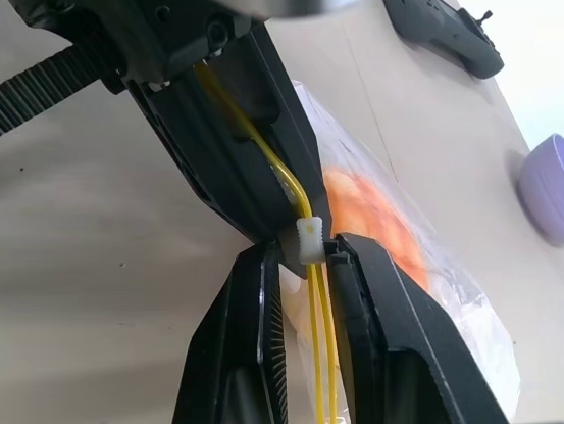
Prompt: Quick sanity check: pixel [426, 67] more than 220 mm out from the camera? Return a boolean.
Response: true

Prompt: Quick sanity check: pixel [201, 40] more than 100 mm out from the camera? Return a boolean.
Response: false

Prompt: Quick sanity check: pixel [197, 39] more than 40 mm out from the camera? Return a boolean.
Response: true

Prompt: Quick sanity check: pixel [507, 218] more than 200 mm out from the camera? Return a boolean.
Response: true

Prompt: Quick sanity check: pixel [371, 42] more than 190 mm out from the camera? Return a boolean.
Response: true

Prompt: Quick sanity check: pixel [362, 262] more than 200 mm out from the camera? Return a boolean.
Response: false

